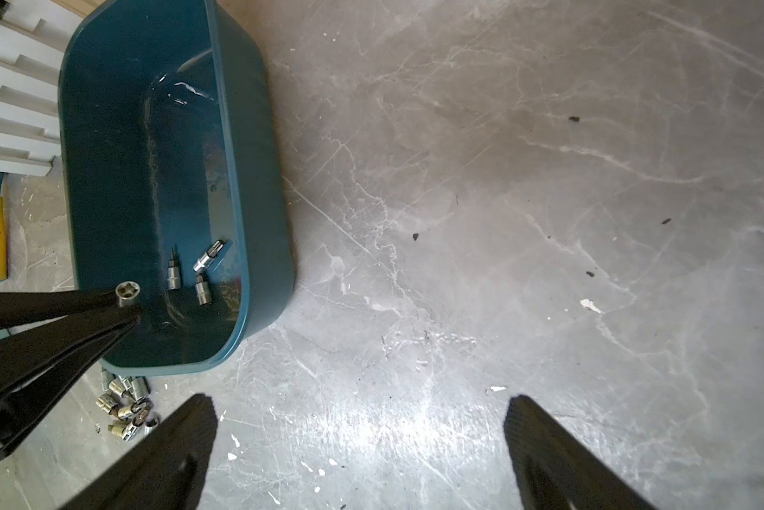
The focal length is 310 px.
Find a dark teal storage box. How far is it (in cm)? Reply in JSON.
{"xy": [170, 149], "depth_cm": 28.9}
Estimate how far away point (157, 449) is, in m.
0.074
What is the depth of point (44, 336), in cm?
14.5
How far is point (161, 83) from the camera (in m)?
0.289
